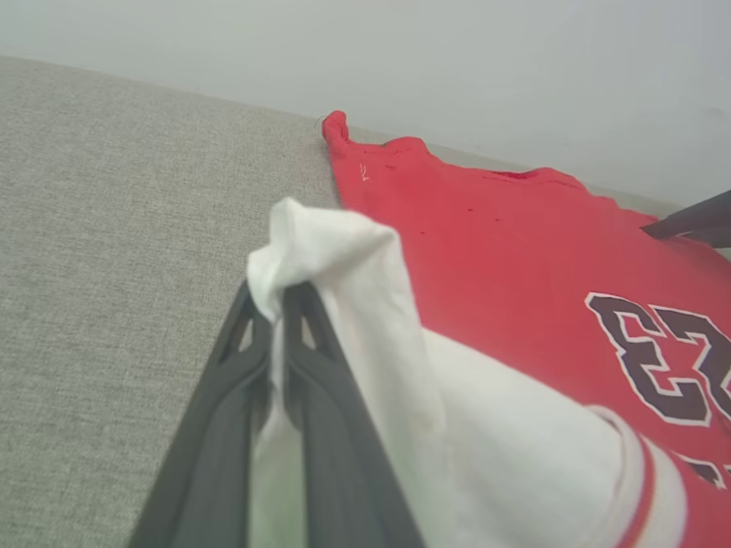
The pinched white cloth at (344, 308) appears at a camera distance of 0.094 meters.
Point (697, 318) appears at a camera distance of 0.317 meters.
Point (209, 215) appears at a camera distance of 0.238 meters.
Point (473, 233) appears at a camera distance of 0.308 meters.
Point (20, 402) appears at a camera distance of 0.142 meters.
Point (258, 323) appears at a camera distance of 0.083 meters.
